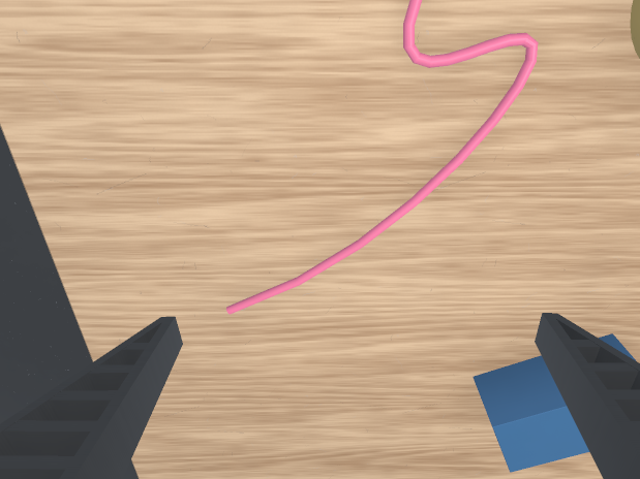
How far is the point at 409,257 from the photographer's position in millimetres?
229

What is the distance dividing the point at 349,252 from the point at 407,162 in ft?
0.18

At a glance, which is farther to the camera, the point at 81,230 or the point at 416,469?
the point at 416,469

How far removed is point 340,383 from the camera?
27.5 cm

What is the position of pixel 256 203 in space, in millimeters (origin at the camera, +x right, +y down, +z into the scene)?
(-31, -18, 215)

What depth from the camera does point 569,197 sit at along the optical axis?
211 millimetres

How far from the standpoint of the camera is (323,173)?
0.21m

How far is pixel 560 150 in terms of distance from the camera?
0.20 metres

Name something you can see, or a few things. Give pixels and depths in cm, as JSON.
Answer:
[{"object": "block", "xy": [531, 412], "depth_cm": 23.4}]

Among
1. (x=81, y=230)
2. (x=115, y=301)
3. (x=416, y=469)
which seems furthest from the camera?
(x=416, y=469)

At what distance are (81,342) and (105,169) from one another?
3.889 ft

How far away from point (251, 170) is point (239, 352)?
118 mm

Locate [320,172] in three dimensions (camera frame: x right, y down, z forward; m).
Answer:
(0.000, -0.032, 0.207)

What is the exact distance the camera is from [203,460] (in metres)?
0.32

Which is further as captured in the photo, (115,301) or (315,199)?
(115,301)

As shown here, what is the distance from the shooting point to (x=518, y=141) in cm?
19.8

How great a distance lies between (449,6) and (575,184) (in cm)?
10.5

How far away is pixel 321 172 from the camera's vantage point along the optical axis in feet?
0.68
